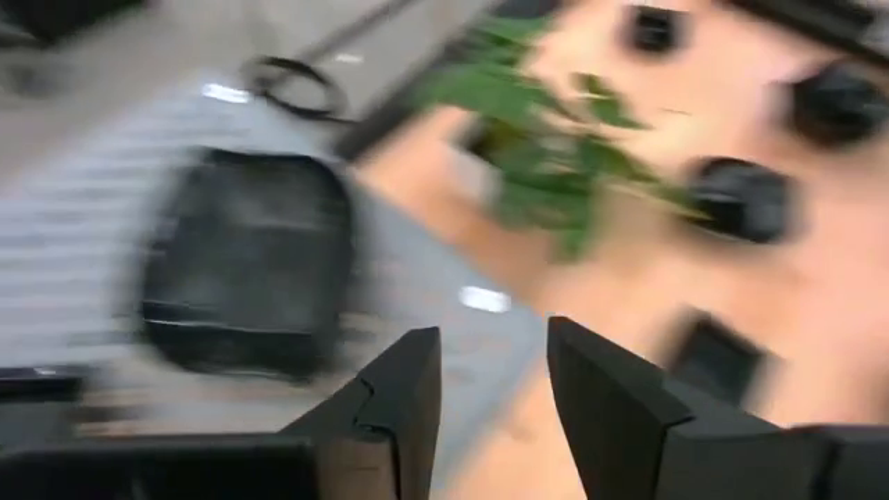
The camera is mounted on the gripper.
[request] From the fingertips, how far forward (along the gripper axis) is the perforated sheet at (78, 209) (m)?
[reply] 0.096m
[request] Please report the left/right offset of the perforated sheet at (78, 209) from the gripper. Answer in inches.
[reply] Left: 6.9in
